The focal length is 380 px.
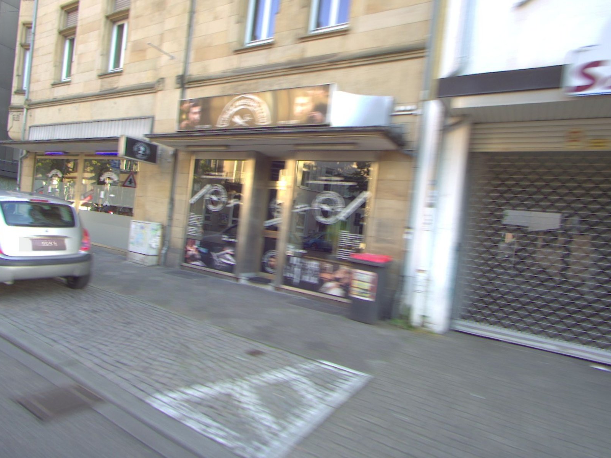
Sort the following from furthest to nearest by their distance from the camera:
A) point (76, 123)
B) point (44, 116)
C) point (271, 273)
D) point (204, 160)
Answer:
point (44, 116) > point (76, 123) > point (204, 160) > point (271, 273)

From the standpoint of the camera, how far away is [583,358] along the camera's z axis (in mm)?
5560

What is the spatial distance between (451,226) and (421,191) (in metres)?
0.75

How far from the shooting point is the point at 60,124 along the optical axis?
12.4 m

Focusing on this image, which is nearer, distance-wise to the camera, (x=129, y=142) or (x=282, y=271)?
(x=282, y=271)

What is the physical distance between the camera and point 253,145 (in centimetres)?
754

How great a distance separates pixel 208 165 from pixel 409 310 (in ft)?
19.9

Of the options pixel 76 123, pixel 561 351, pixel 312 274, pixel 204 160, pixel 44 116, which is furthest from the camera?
pixel 44 116

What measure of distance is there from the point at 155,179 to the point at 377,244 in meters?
6.19

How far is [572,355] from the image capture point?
565 cm

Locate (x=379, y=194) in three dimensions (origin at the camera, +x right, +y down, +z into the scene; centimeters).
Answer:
(131, -59, 677)

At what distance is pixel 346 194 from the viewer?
13547 millimetres

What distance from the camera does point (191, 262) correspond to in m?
9.03

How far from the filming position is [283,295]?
751 centimetres

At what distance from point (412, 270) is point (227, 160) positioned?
4735 mm

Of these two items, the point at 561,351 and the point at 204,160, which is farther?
the point at 204,160

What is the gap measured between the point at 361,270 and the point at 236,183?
7.55 m

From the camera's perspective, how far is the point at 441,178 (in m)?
6.27

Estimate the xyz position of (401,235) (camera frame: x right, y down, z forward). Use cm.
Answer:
(164, 12, 654)

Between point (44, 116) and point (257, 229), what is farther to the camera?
point (44, 116)

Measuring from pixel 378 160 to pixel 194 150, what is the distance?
13.8 ft

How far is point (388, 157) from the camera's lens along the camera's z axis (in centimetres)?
674

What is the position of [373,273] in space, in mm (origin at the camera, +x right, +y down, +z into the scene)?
(1069, 679, 5959)
